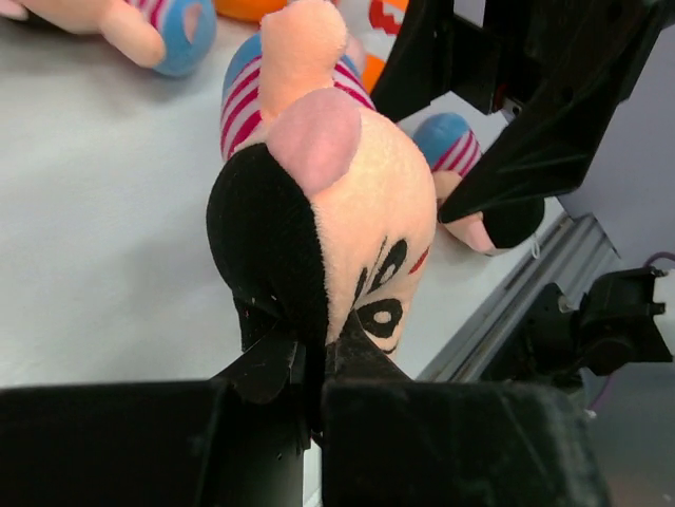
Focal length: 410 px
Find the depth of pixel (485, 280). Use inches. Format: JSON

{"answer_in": 19.3}

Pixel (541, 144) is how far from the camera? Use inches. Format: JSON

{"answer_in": 7.9}

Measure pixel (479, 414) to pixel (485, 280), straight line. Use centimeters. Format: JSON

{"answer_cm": 48.6}

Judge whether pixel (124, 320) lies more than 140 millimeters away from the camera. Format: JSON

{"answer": true}

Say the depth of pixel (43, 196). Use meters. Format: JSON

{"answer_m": 0.278}

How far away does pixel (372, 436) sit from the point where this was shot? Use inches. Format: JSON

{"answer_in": 1.2}

